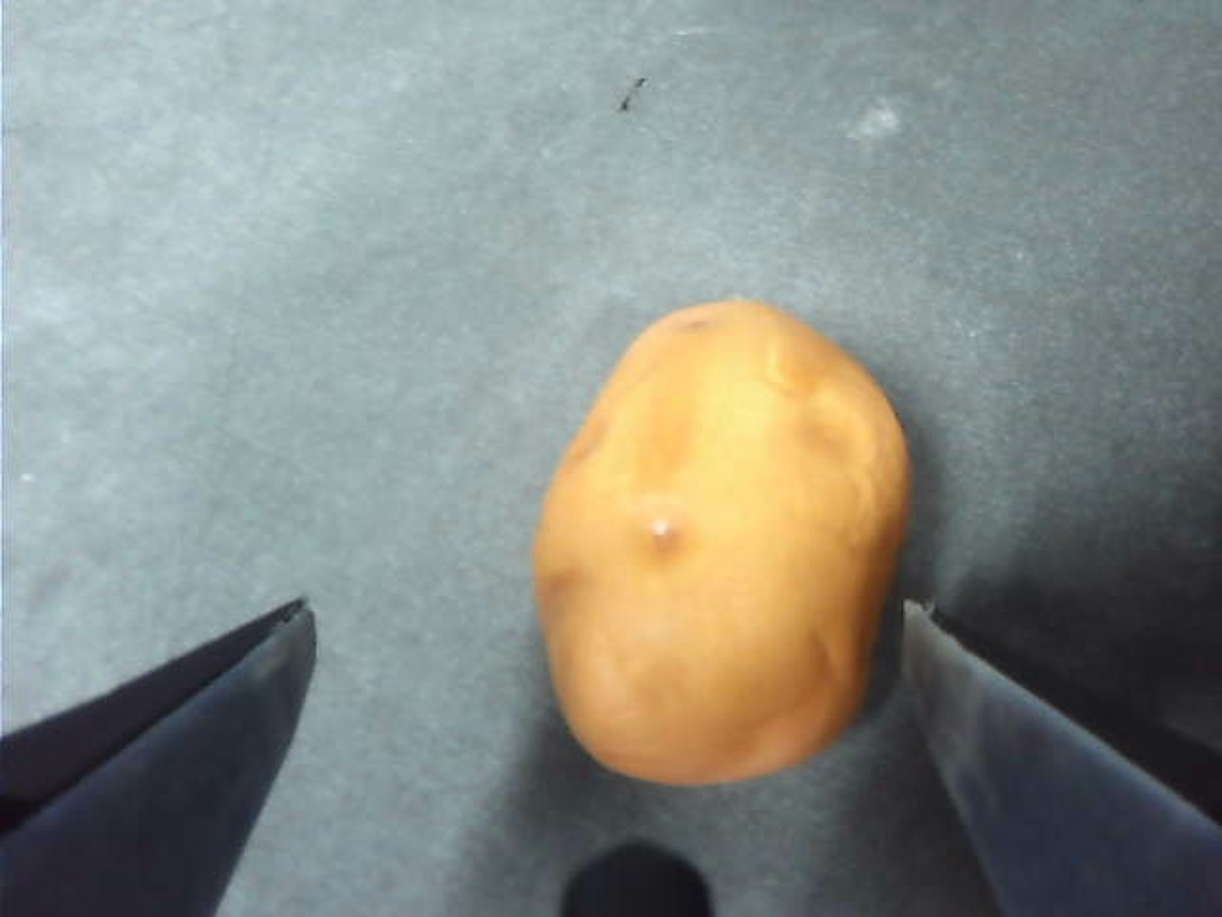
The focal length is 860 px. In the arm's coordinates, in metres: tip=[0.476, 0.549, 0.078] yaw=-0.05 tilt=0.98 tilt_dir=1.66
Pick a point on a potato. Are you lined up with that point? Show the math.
Potato: at (724, 533)
Going straight down, the gripper lands at: (625, 622)
Gap right in the picture ≈ 0.018 m
Gap up in the picture ≈ 0.008 m
Picture right, in the arm's axes = (cos(yaw), sin(yaw)) = (cos(-0.05), sin(-0.05)) = (0.999, -0.050)
Picture up, in the arm's axes = (-sin(yaw), cos(yaw)) = (0.050, 0.999)
Move = gap right * picture right + gap up * picture up = 0.018 * (0.999, -0.050) + 0.008 * (0.050, 0.999) = (0.018, 0.007) m
Target = tip + move = (0.476, 0.549) + (0.018, 0.007) = (0.494, 0.556) m
Distance to move = sqrt(0.018^2 + 0.007^2) = 0.019 m
Lined up (within 0.02 m)? 0.019 < 0.02, so yes
